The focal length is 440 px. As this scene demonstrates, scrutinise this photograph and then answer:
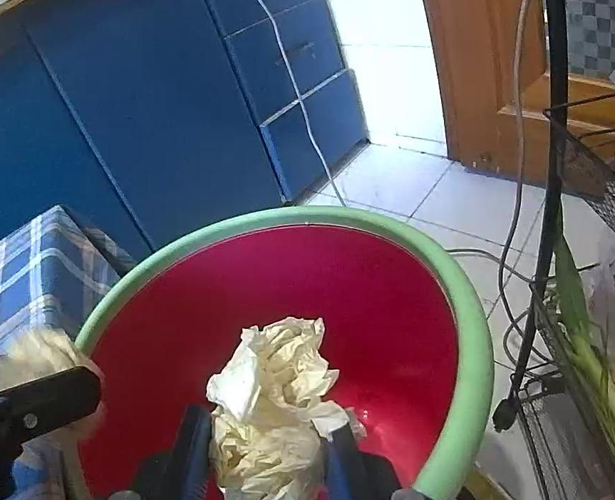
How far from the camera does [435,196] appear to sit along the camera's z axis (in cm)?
113.1

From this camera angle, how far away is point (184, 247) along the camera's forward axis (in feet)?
0.986

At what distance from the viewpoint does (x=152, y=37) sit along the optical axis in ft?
2.494

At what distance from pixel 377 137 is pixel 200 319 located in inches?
45.82

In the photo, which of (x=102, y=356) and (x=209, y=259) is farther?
(x=209, y=259)

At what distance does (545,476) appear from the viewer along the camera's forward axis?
0.508 metres

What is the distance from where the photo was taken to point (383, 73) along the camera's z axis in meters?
1.181

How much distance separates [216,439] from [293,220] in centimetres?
20.8

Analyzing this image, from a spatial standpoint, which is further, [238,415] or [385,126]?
[385,126]

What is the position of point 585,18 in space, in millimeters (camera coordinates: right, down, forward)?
(589, -504, 689)

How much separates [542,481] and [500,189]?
2.565 ft

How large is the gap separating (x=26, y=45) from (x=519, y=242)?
107.0 cm

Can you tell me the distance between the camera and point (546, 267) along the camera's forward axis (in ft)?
1.396

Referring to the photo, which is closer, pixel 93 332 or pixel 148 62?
pixel 93 332

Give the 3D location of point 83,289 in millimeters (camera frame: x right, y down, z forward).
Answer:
(-184, 29, 328)

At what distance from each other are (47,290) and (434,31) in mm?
984

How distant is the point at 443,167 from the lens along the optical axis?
3.970 ft

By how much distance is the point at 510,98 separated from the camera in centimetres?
92.5

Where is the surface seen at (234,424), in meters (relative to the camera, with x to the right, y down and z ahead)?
(-0.018, 0.045, 0.105)

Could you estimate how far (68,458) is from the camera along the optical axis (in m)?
0.183

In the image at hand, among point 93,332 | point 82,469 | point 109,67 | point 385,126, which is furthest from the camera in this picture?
point 385,126

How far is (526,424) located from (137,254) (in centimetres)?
79.5

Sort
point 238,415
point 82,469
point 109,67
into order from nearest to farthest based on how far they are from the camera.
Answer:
point 238,415 < point 82,469 < point 109,67
